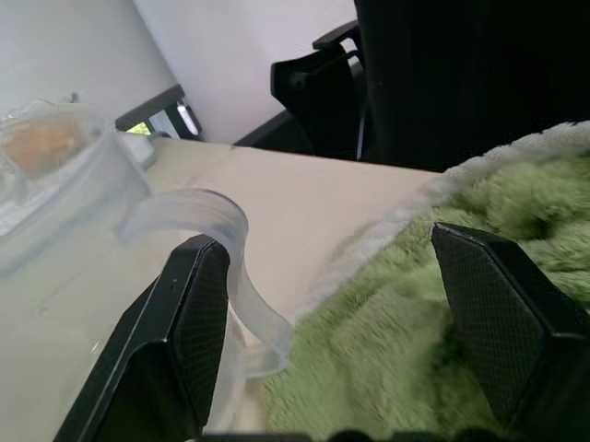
The actual distance between point column 310, row 62 and point column 204, row 87 is close to 0.266 meters.
The offset in depth of point column 310, row 62 relative to point column 323, row 408 is 0.628 meters.
From the lens, point column 554, row 182 is about 0.103 meters away.
Point column 489, row 373 is at a depth of 0.073 meters.
Seen from the camera, point column 245, row 67 lies at a depth of 0.830 meters.
Seen from the camera, point column 204, row 87 lies at a depth of 0.843 meters.
Judging by eye, point column 200, row 38 is 0.806 meters from the camera.
